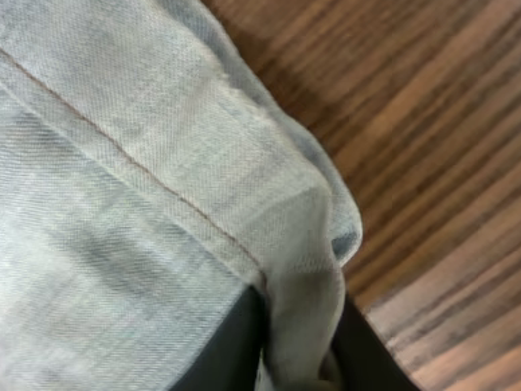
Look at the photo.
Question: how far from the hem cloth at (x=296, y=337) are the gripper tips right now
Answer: Right now, the hem cloth at (x=296, y=337) is 1.9 centimeters from the gripper tips.

